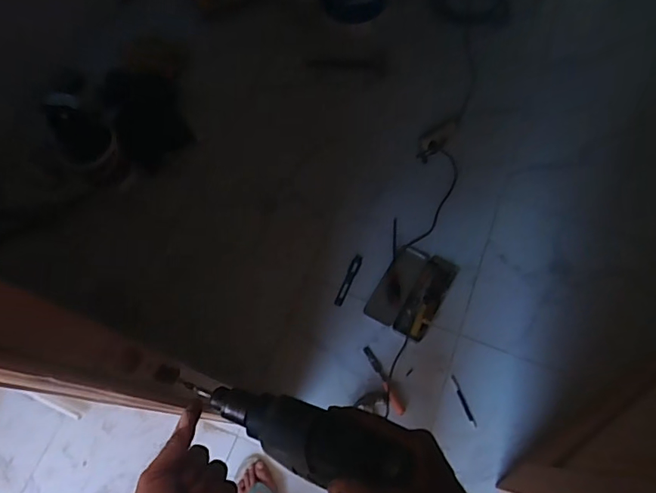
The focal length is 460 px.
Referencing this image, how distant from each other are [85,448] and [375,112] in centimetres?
141.2

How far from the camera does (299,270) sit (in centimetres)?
151.1

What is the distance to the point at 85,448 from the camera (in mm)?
1303

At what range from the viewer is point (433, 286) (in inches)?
56.68

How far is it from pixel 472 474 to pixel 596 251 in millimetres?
736

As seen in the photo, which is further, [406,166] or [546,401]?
[406,166]

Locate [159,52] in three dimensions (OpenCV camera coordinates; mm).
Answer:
(-672, -771, 1844)

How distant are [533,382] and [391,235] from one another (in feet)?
2.040

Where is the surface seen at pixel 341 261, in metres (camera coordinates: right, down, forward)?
(0.043, 0.048, 1.507)

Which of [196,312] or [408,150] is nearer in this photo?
[196,312]

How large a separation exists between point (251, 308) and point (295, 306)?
0.479 feet

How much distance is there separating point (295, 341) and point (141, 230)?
0.629m

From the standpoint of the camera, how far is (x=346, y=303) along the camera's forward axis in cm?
145.0

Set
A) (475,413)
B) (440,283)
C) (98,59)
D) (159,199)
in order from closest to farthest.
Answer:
(475,413)
(440,283)
(159,199)
(98,59)

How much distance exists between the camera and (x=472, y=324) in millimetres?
1413

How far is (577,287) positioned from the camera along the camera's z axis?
1357 millimetres

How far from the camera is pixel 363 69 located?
6.115 feet

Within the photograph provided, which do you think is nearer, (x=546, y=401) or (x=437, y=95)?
(x=546, y=401)

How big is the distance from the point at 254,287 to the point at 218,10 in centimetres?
109.6

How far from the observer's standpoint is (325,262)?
1.507 metres

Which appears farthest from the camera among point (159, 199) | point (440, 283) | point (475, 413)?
point (159, 199)

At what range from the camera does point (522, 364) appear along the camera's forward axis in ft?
4.672

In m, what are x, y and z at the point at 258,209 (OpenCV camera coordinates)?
(-0.234, -0.127, 1.571)
